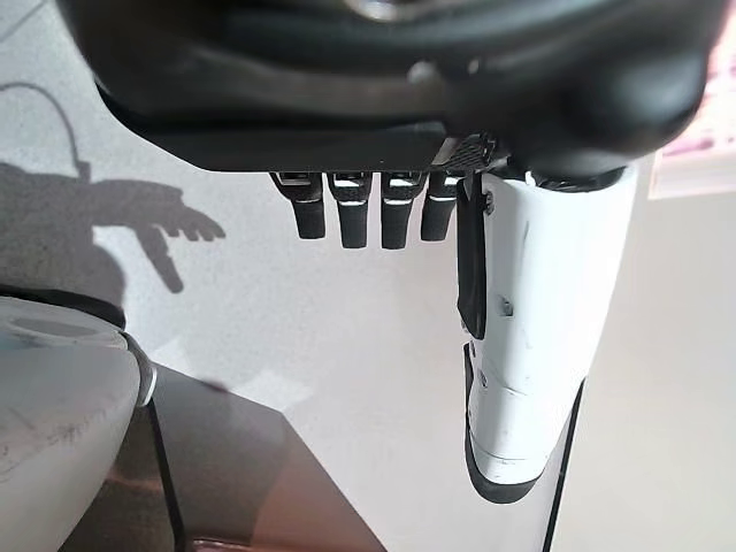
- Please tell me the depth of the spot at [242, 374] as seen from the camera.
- 67.3 centimeters
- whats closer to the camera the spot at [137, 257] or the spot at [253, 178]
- the spot at [137, 257]
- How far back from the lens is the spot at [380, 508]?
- 93.2 centimeters
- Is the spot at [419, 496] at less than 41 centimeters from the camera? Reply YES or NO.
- NO
